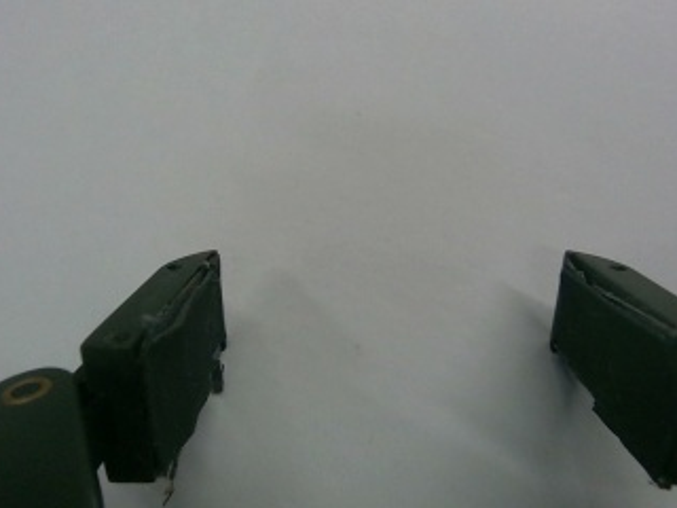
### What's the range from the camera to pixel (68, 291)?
4.4 in

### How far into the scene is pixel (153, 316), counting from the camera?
2.6 in

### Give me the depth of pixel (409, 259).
4.5 in

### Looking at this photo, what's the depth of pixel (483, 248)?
4.6 in

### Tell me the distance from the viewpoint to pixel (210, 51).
6.1 in

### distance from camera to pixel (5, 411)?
2.1 in

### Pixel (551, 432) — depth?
3.7 in

